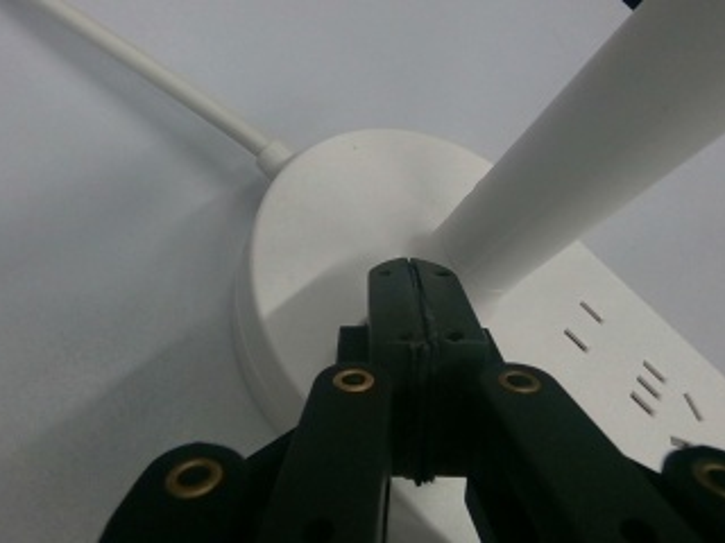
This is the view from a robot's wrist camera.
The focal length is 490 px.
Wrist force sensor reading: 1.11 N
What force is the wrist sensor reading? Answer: 1.11 N
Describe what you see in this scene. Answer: A black gripper with its jaws closed is in front of a white object that has a round base, a thick slanted post and a cable coming out of it. Next to the base is a flat white section with narrow slots like those of a power outlet. Everything rests on a plain, pale surface.
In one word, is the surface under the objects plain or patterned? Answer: Plain
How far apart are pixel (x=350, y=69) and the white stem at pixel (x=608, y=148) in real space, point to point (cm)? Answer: approx. 14.5 cm
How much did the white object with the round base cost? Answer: I can't tell its price from the photo.
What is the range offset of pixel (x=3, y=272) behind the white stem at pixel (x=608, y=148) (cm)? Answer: approx. 4.2 cm
